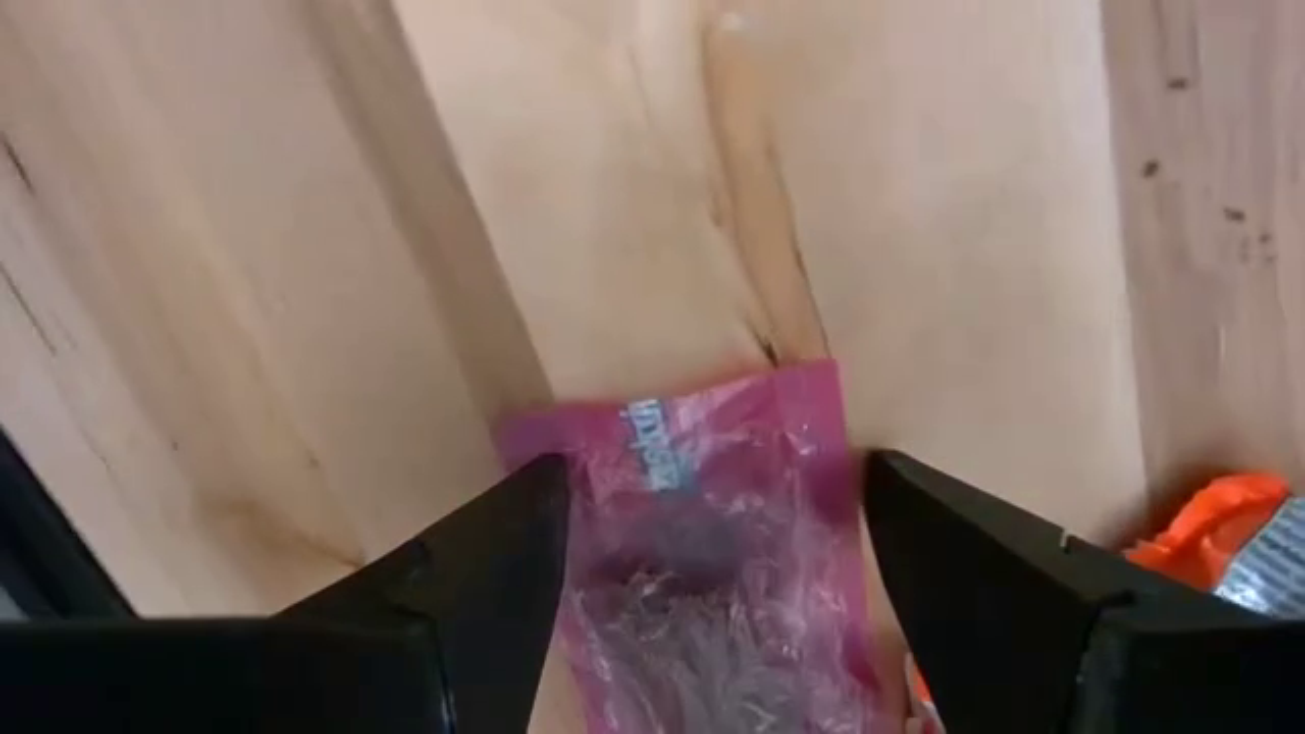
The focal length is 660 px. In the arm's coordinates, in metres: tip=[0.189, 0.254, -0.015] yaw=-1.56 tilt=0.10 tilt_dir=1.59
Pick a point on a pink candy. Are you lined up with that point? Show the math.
Pink candy: pixel (702, 508)
Where the gripper would land: (729, 479)
Gap right in the image ≈ -0.004 m
Gap up in the image ≈ -0.002 m
Image right, in the arm's axes = (cos(yaw), sin(yaw)) = (cos(-1.56), sin(-1.56)) = (0.011, -1.000)
Image up, in the arm's axes = (-sin(yaw), cos(yaw)) = (1.000, 0.011)
Move = gap right × image right + gap up × image up = -0.004 × (0.011, -1.000) + (-0.002) × (1.000, 0.011) = (-0.002, 0.004) m
Target = tip + move = (0.189, 0.254) + (-0.002, 0.004) = (0.187, 0.258) m
Distance to move = √((-0.002)² + 0.004²) = 0.004 m
Lined up (within 0.02 m)? 0.004 < 0.02, so yes
